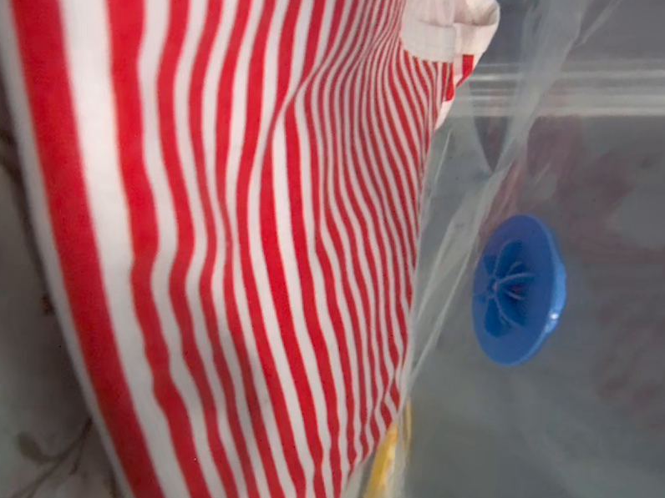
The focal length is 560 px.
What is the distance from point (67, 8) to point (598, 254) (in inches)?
23.11

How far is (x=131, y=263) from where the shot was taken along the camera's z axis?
0.078 m

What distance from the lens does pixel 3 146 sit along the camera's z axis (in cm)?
6.9

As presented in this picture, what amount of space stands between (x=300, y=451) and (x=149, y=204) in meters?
0.079

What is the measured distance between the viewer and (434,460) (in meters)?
0.520

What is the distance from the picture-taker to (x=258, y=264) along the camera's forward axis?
0.366 ft

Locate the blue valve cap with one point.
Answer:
(518, 289)

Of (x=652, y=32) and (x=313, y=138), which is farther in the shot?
(x=652, y=32)

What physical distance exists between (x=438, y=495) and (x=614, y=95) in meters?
0.418

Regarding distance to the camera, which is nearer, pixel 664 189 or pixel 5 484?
pixel 5 484

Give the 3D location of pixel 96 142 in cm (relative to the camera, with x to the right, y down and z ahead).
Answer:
(-3.1, -1.3, 6.9)

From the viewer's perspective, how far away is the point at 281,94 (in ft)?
0.369

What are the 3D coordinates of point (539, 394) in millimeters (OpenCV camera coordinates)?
(175, 120, 534)

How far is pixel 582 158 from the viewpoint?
0.628 metres

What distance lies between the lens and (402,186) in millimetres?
201

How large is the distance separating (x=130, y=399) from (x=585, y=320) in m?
0.536

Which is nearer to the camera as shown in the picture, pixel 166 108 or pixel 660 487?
pixel 166 108

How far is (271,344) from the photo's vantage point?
0.119 metres
